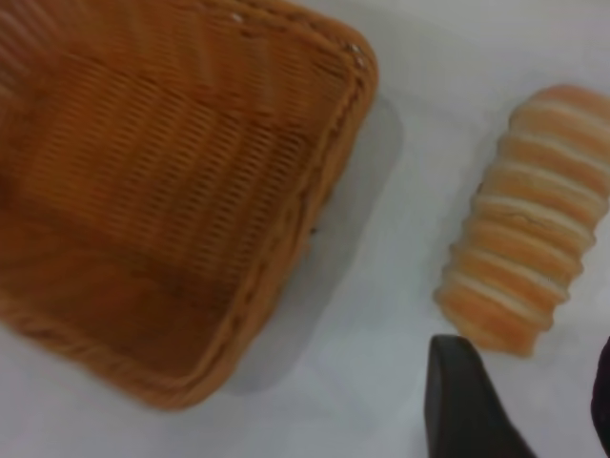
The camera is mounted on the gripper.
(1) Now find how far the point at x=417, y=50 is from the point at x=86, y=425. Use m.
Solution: About 0.324 metres
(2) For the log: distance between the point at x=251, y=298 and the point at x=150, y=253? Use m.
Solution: About 0.134 metres
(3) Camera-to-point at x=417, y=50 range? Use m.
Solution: About 0.382 metres
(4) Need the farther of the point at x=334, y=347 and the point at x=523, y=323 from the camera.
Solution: The point at x=334, y=347
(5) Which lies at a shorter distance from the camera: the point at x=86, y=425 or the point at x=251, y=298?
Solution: The point at x=251, y=298
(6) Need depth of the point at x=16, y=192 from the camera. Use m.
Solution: About 0.420 metres
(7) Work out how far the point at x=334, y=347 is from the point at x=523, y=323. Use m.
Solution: About 0.109 metres
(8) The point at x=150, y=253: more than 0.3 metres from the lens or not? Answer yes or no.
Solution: Yes
